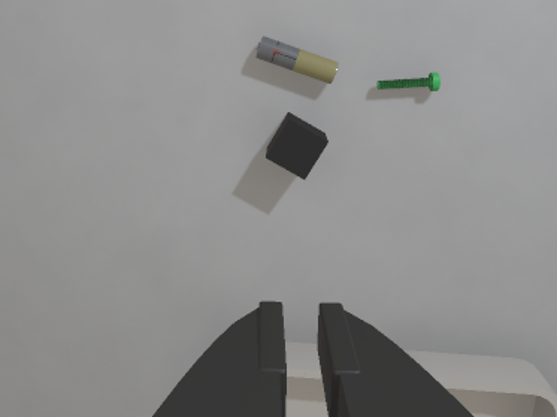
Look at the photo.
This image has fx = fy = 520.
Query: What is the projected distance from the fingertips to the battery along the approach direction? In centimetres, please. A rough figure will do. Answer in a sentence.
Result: I'd say 20 centimetres.
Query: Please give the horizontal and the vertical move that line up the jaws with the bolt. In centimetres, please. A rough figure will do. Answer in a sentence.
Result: 8 centimetres right and 4 centimetres up should do it.
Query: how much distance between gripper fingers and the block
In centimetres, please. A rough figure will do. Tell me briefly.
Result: 19 centimetres away.
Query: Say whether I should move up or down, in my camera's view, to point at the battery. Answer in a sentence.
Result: It's up.
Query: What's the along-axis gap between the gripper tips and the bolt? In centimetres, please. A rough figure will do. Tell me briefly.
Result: 21 centimetres forward.
